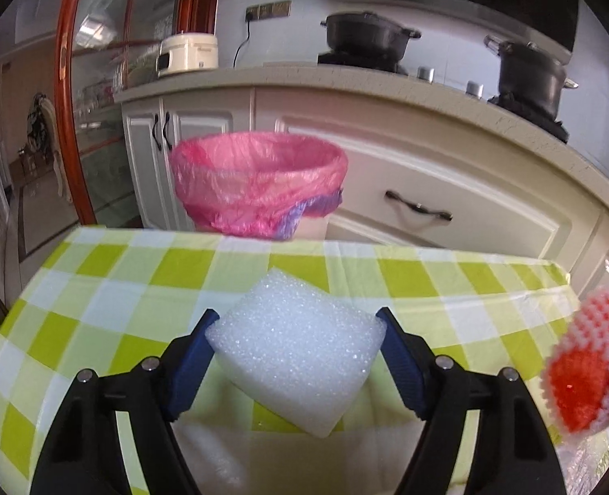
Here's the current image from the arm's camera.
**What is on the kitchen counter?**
two dark pots, a stove and a white rice cooker

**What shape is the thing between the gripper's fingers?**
a rough block, like a cube

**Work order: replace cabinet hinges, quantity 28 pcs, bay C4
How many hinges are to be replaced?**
28 pcs

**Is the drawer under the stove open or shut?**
shut

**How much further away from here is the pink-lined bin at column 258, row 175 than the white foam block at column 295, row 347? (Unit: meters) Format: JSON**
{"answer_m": 0.151}

